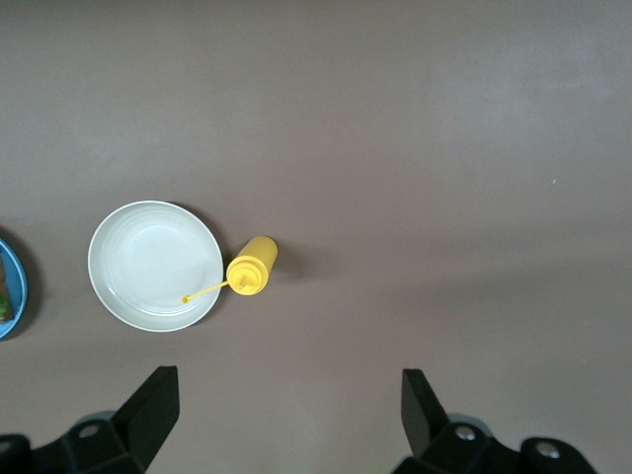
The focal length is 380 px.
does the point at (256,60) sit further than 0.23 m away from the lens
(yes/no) yes
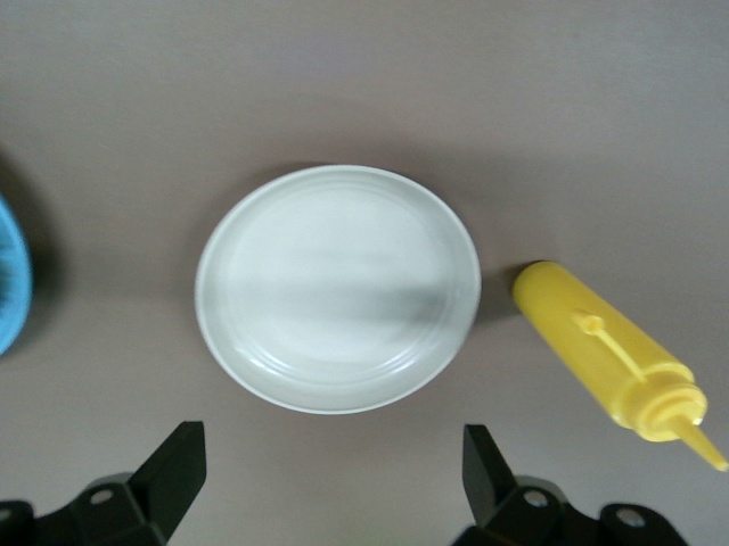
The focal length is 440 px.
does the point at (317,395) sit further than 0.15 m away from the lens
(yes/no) yes
